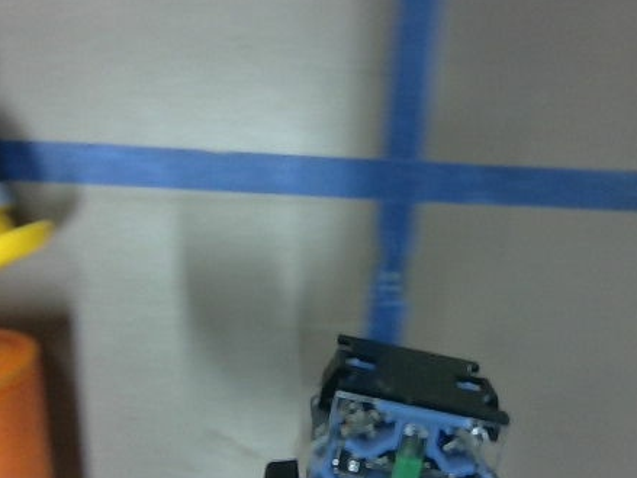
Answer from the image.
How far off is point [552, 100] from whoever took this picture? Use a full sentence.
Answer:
Measured from the camera, point [552, 100] is 16.4 cm away.
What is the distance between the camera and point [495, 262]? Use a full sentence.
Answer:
Point [495, 262] lies at roughly 17.4 cm from the camera.
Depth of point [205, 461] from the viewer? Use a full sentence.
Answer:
From the look of it, point [205, 461] is 18.8 cm from the camera.
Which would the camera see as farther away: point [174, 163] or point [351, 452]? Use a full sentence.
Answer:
Ranking point [174, 163] and point [351, 452] by depth, the farther comes out as point [174, 163].
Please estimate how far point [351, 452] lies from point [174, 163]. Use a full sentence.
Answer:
The real-world distance between point [351, 452] and point [174, 163] is approximately 8.5 cm.
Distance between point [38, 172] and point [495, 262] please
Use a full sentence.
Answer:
Measured point to point, point [38, 172] and point [495, 262] are 11.8 cm apart.
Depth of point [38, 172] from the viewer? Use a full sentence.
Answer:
Looking through the camera, point [38, 172] is about 17.0 cm away.
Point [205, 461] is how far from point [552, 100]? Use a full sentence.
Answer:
Point [552, 100] and point [205, 461] sit about 13.3 cm from each other.
